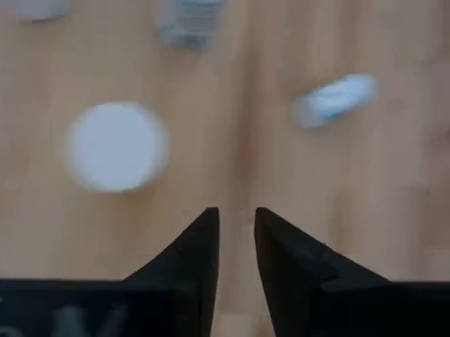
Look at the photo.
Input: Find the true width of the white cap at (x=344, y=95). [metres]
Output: 0.04
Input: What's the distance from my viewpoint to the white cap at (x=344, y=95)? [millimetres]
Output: 351
